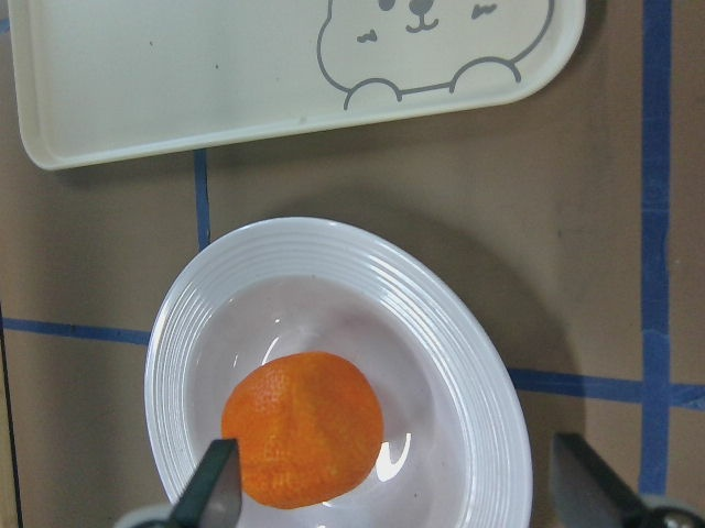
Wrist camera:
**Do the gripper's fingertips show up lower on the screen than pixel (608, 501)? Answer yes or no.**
No.

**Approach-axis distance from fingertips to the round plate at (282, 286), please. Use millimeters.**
109 mm.

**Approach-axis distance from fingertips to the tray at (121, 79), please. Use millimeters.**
192 mm.

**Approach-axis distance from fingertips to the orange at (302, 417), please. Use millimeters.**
61 mm.

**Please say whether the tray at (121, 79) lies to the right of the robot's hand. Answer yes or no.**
No.

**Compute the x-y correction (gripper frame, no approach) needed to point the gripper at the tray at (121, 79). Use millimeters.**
165 mm left; 158 mm up.

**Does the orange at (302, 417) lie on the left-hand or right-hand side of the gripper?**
Left.

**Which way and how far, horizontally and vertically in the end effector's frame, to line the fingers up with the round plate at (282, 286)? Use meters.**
0.050 m left; 0.034 m up.

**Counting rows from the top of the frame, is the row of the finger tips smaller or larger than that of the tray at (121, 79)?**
Larger.

